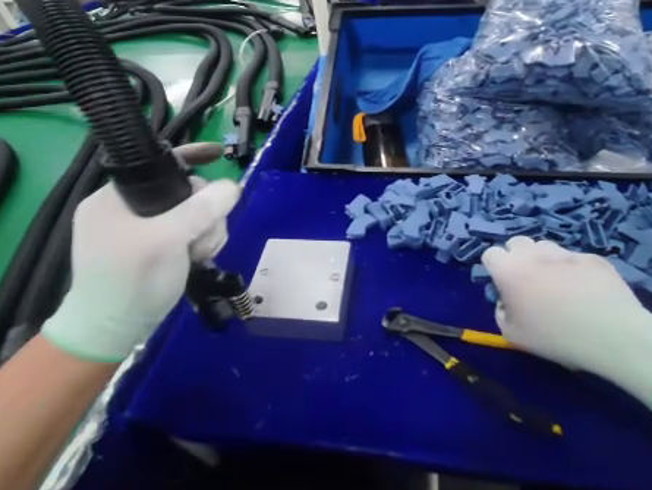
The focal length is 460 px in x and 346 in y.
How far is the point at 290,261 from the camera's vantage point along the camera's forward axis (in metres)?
0.480

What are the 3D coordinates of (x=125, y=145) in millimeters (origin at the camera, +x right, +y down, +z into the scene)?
(-116, -74, 259)

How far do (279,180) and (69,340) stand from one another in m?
0.404

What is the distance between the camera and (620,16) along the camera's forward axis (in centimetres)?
49.4

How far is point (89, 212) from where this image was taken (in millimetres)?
296

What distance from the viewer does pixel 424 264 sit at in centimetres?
52.2

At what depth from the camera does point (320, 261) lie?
1.567 ft

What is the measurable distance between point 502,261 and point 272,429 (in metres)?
0.252

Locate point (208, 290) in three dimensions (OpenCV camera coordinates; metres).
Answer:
(-0.087, 0.040, 0.373)

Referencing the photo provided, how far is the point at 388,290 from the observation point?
504mm

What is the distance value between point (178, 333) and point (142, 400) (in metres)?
0.071

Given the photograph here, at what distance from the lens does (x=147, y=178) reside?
27.1 cm

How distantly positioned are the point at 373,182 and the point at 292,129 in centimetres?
26.6

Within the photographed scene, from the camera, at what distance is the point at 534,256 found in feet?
1.317

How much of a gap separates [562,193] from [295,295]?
0.340 metres

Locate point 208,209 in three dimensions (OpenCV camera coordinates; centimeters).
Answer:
(-7.2, -2.9, 29.1)

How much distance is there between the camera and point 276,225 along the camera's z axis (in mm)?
577
